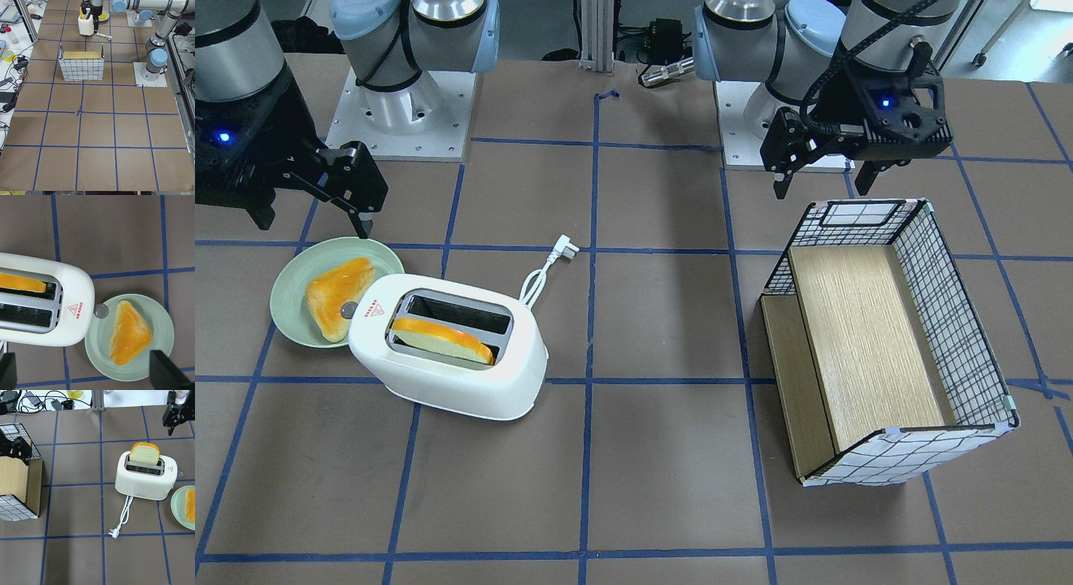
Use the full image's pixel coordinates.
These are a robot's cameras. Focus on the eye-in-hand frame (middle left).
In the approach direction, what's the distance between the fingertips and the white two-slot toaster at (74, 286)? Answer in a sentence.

Moving straight along its axis, the tool tip reaches the level of the white two-slot toaster at (74, 286) after 0.169 meters.

